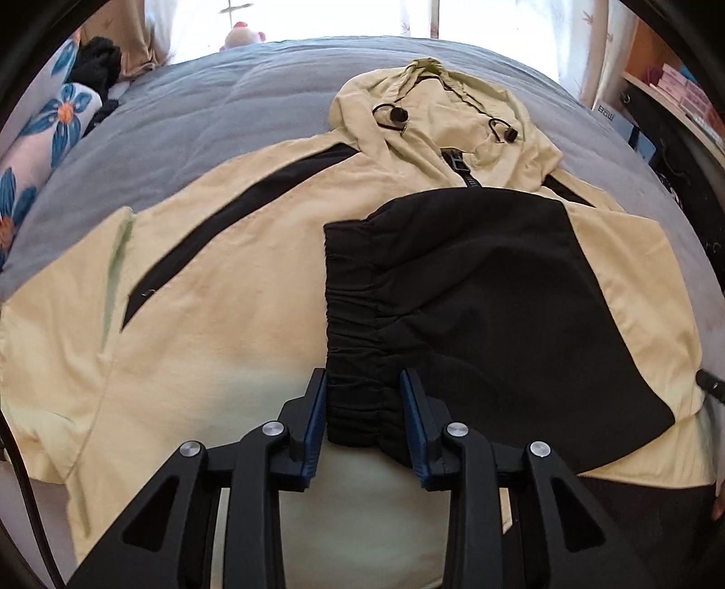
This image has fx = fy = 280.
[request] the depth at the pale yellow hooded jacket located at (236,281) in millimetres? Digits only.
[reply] 143
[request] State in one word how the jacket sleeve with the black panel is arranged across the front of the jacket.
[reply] Folded
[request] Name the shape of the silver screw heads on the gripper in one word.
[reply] Round
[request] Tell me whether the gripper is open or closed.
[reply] Partly open
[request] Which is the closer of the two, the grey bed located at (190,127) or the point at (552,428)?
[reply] point at (552,428)
